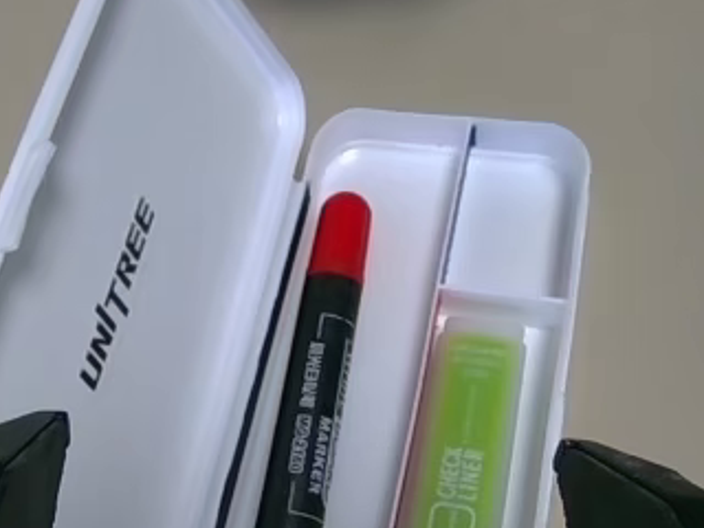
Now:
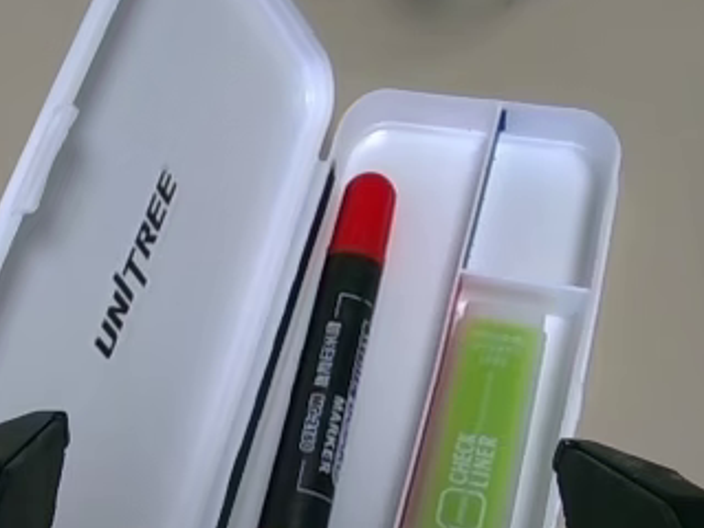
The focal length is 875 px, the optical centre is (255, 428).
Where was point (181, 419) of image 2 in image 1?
[169, 445]
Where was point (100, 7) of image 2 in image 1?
[72, 42]
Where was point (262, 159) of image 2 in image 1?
[238, 183]
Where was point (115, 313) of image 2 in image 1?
[99, 344]
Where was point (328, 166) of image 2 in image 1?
[303, 186]
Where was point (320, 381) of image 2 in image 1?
[305, 402]
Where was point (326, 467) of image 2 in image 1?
[316, 488]
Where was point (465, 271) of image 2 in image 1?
[443, 286]
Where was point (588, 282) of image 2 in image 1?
[564, 293]
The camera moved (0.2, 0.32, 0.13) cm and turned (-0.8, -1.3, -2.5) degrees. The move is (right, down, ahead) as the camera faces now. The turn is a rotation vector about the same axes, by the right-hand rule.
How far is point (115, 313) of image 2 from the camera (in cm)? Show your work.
In image 1: (99, 344)
Lens distortion: small
Corrected for the turn = (99, 344) rotated by (0.8, 1.3, 2.5) degrees = (123, 326)
Disparity in y = 326 - 313 = 13 px
Pixels from centre = 326 - 428 = -102 px
Depth = (focal length * move down - pixels from centre * move ahead) / disparity = (875 * 0.32 - (-102) * 0.13) / 13 = (280 - (-13.26)) / 13 = 293.26 / 13 = 22.6 cm
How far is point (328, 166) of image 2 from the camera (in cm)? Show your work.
In image 1: (303, 186)
Lens distortion: small
Corrected for the turn = (303, 186) rotated by (0.8, 1.3, 2.5) degrees = (334, 175)
Disparity in y = 175 - 166 = 9 px, too small to triangulate
Depth by eye ~ 27.8 cm
